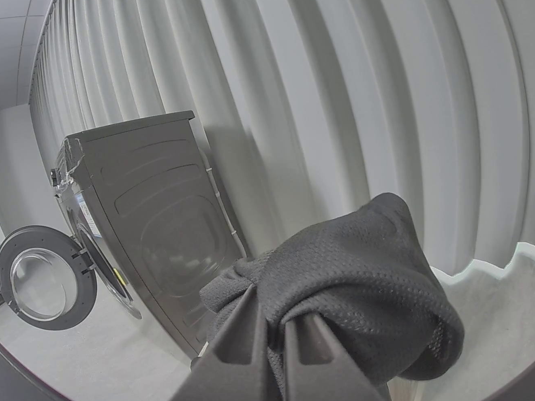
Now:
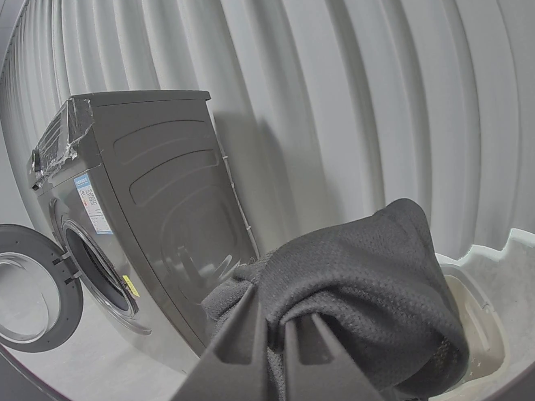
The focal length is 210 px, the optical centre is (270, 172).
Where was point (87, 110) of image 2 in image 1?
[78, 146]
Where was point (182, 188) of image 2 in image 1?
[163, 200]
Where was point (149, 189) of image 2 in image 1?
[132, 203]
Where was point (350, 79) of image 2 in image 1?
[323, 88]
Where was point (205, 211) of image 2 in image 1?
[185, 219]
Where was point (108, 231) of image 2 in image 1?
[99, 237]
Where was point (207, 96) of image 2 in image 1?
[191, 116]
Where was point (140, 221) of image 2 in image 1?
[124, 228]
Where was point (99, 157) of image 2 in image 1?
[90, 181]
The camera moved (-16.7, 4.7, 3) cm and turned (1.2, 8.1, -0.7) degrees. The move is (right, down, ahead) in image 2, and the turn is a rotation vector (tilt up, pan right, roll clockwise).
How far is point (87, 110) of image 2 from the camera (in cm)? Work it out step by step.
In image 1: (78, 146)
Lens distortion: too large to triangulate
Depth by eye: about 26.7 cm
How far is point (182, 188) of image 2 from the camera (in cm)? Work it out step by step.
In image 1: (163, 200)
Lens distortion: too large to triangulate
Depth by eye: about 46.0 cm
